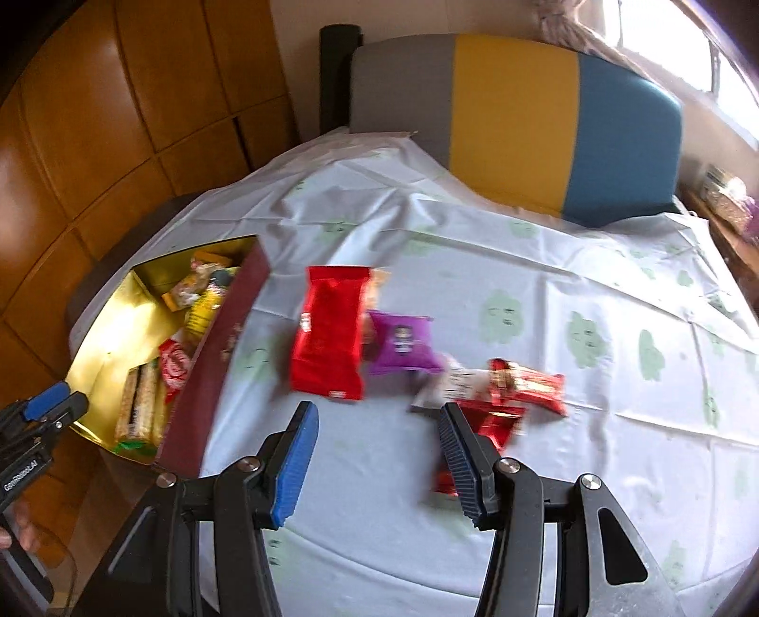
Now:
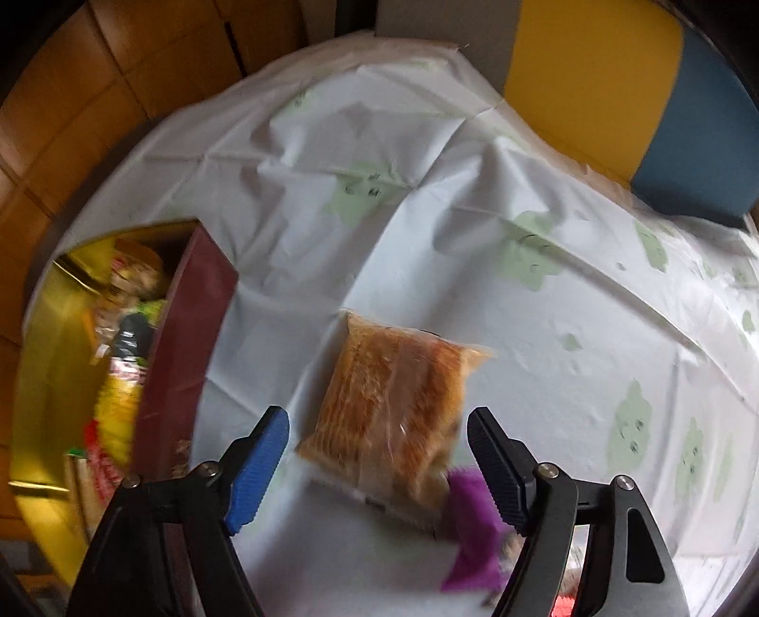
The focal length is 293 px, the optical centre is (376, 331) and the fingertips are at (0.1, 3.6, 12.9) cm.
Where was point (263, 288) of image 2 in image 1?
[285, 272]
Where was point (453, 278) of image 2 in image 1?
[378, 259]
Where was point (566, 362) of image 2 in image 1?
[442, 282]
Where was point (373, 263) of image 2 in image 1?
[336, 258]
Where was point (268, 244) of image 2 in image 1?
[287, 255]
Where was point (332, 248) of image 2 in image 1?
[320, 253]
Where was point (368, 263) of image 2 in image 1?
[333, 258]
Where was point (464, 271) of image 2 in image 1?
[384, 255]
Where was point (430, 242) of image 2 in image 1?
[367, 247]
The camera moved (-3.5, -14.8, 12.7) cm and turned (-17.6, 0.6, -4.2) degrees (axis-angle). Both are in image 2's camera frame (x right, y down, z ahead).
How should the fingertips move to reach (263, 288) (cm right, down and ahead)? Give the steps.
Match in image 1: (285, 272)
Lens distortion: small
With the camera's turn undone = (285, 272) rotated by (17.6, -0.6, 4.2) degrees = (279, 160)
Shift in y = 160 - 288 = -128 px
Pixels from centre = 160 - 331 = -171 px
Depth = (focal length * move down - pixels from centre * move ahead) / shift = (293 * (-14.8) - (-171) * 12.7) / (-128) = (-4336.4 - (-2171.7)) / (-128) = -2164.7 / (-128) = 16.9 cm
Right of the camera: about -7.0 cm
Down from the camera: about -2.7 cm
Offset = (right, down, depth) - fingertips = (-7.0, -2.7, 16.9) - (0.1, 3.6, 12.9) = (-7.1, -6.3, 4.0) cm
Between the fingers? no
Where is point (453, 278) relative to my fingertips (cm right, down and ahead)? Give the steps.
Match in image 1: (378, 259)
Lens distortion: small
With the camera's turn undone = (378, 259) rotated by (17.6, -0.6, 4.2) degrees = (385, 153)
Shift in y = 153 - 278 = -125 px
Pixels from centre = 153 - 331 = -178 px
Depth = (focal length * move down - pixels from centre * move ahead) / shift = (293 * (-14.8) - (-178) * 12.7) / (-125) = (-4336.4 - (-2260.6)) / (-125) = -2075.8 / (-125) = 16.6 cm
Right of the camera: about 4.5 cm
Down from the camera: about -3.1 cm
Offset = (right, down, depth) - fingertips = (4.5, -3.1, 16.6) - (0.1, 3.6, 12.9) = (4.4, -6.7, 3.7) cm
Between the fingers? no
